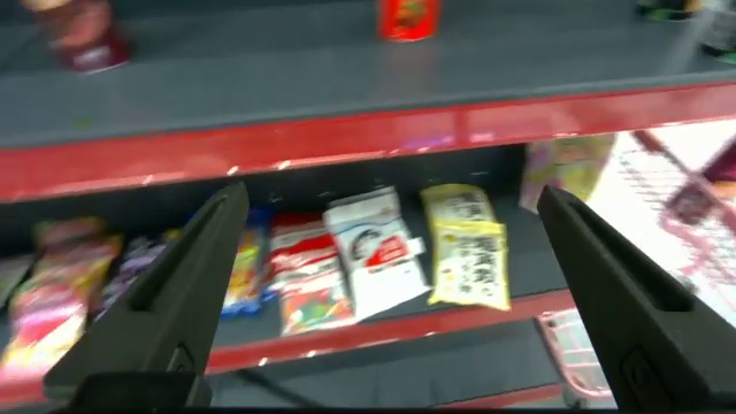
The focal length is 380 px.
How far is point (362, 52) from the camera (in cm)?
41.7
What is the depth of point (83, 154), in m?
0.314
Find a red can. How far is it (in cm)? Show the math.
Location: (403, 24)
Opposite edges: (380, 20), (437, 20)
Apparent size = 437 - 380 = 57 px
Real size ≈ 6.6 cm
Distance from the camera = focal length × real size / apparent size = 380 × 6.6 / 57 = 44.0 cm
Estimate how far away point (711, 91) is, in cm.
37.1
